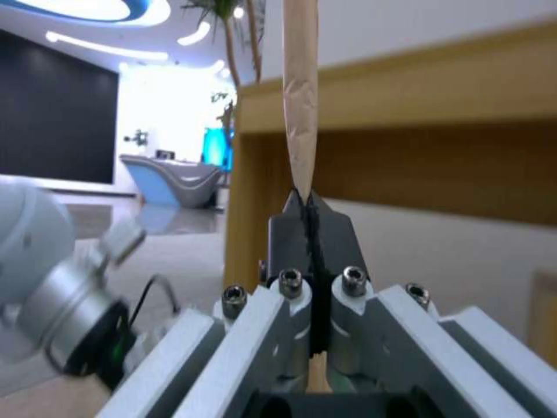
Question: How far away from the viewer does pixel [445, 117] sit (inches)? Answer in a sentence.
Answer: The z-distance from the camera to pixel [445, 117] is 19.1 in.

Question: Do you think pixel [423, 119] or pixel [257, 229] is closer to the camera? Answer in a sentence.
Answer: Depth-wise, of pixel [423, 119] and pixel [257, 229], the nearer is pixel [423, 119].

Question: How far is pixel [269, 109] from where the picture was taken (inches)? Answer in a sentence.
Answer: The camera sees pixel [269, 109] at a depth of 27.9 in.

